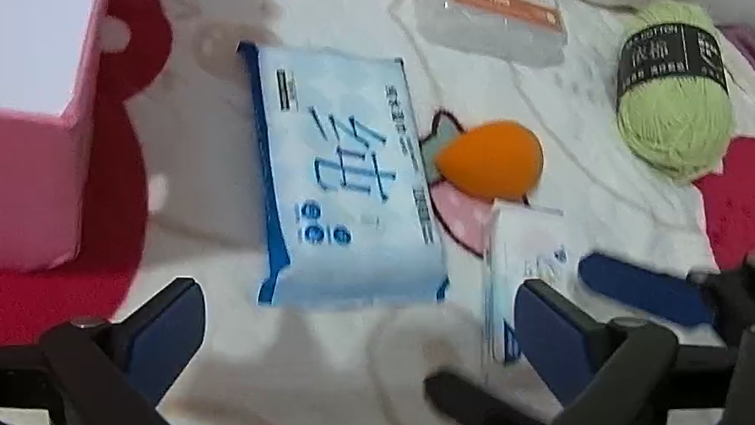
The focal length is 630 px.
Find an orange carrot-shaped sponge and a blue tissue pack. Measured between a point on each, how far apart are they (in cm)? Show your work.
Orange carrot-shaped sponge: at (496, 160), depth ≈ 28.7 cm
Blue tissue pack: at (355, 232), depth ≈ 24.7 cm
Difference in the image plane ≈ 7.1 cm
Depth difference = 28.7 - 24.7 = 4.0 cm
Straight-line distance = √(difference in the image plane² + depth difference²) = √(7.1² + 4.0²) = 8.1 cm
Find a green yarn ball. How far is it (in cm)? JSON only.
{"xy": [674, 122], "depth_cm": 33.4}
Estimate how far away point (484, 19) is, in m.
0.335
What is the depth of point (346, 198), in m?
0.256
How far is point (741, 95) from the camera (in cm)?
45.9
